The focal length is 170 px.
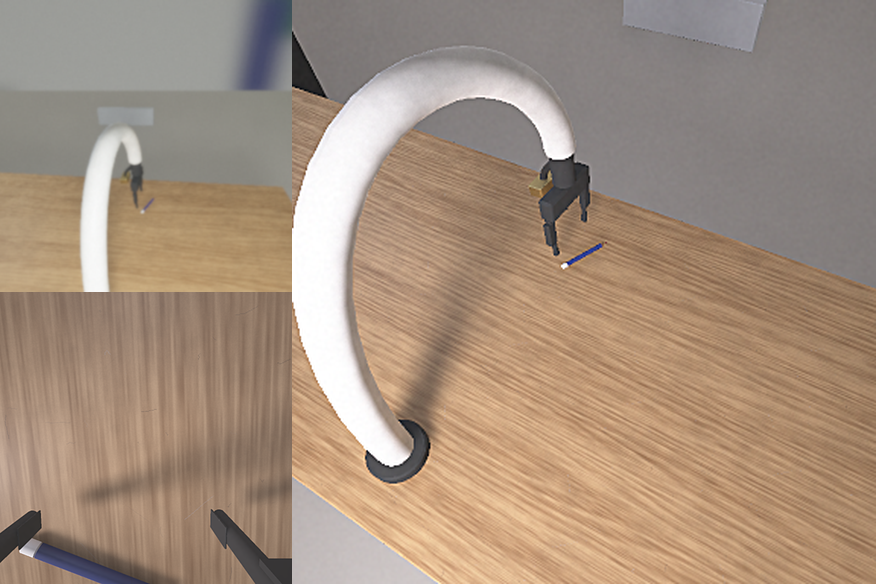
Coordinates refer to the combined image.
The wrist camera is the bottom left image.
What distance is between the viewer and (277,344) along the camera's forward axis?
0.334 ft

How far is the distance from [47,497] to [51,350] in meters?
0.093

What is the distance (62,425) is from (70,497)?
1.86 inches

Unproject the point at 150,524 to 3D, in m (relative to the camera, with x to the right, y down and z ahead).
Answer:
(0.003, 0.058, 0.113)

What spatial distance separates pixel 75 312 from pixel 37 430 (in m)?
0.074

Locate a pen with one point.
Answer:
[76, 564]

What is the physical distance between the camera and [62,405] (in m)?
0.103

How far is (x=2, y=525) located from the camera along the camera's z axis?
11.1 cm

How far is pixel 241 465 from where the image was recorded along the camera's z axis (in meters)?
0.109

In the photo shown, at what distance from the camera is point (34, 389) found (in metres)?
0.102

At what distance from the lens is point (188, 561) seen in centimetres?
11.6

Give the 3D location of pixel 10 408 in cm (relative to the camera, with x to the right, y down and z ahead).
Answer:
(-8.5, -1.9, 10.3)

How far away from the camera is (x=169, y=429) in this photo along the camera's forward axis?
10.6 centimetres

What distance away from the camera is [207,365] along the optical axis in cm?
10.2

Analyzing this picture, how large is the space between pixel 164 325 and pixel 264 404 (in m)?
0.077
